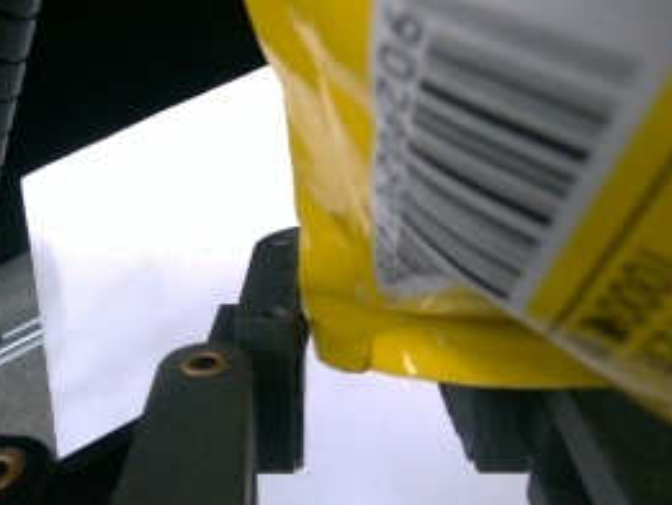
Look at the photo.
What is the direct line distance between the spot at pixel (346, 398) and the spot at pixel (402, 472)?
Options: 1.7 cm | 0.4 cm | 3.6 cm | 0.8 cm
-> 3.6 cm
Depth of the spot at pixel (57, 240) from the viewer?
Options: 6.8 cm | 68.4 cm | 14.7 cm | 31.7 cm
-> 31.7 cm
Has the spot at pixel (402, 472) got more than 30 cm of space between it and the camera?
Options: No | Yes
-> No
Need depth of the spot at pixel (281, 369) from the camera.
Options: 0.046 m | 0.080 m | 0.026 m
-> 0.080 m
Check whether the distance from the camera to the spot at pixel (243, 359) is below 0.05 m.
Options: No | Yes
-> No
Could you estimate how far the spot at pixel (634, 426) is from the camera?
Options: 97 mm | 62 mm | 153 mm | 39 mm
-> 62 mm
